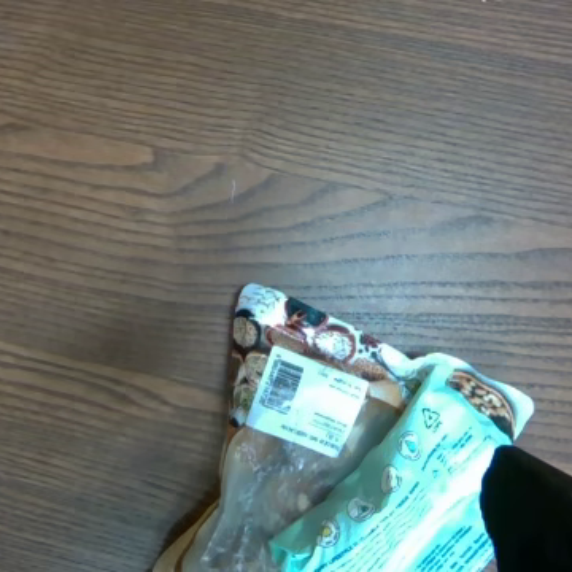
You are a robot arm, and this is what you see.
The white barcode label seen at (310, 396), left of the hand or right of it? The answer is right.
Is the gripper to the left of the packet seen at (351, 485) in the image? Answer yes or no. Yes
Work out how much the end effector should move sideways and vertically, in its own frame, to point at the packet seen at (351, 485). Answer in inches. The gripper should go 2.2 inches right and 4.3 inches down.
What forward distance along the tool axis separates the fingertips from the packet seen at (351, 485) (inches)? Close to 3.9 inches.
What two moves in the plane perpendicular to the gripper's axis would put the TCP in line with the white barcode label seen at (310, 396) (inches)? Go 1.5 inches right and 3.1 inches down.
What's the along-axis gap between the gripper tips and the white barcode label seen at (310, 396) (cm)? About 12.3 centimetres along the axis.
